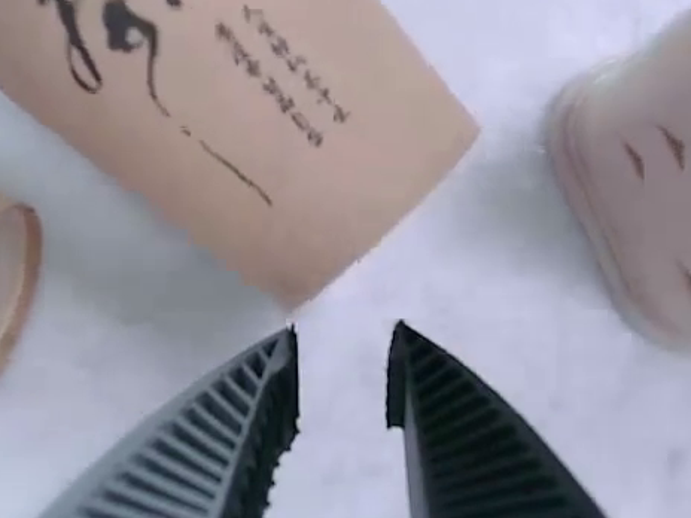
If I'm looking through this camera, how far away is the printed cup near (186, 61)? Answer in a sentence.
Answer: The distance between the camera and the printed cup near (186, 61) comes out to 0.101 meters.
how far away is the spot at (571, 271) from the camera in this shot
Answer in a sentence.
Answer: The camera sees the spot at (571, 271) at a depth of 0.157 meters.
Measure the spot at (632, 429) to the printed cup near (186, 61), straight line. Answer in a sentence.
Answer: The 3D distance between the spot at (632, 429) and the printed cup near (186, 61) comes to 0.127 meters.
